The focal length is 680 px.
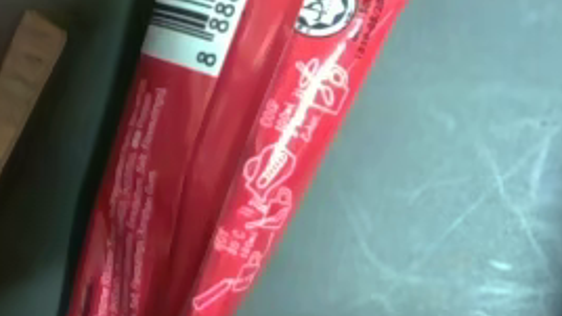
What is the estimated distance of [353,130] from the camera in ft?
0.332

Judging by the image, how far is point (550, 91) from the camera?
0.101 meters

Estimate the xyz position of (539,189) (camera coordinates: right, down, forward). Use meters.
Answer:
(0.034, 0.004, 0.100)

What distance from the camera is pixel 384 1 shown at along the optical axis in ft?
0.308

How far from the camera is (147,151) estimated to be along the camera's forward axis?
0.295ft

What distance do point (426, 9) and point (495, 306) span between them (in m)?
0.042

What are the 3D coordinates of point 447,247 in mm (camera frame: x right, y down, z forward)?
(22, 12, 100)

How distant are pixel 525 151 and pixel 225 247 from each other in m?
0.043

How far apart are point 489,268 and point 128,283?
49 mm

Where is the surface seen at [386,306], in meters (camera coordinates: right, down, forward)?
(0.014, 0.021, 0.100)

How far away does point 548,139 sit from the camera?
0.101 meters

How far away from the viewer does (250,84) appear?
0.089 metres

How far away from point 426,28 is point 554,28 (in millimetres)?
16

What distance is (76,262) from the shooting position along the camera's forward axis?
95 millimetres

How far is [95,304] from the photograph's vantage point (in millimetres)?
89

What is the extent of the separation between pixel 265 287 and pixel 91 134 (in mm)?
33

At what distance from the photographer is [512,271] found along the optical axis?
0.100m
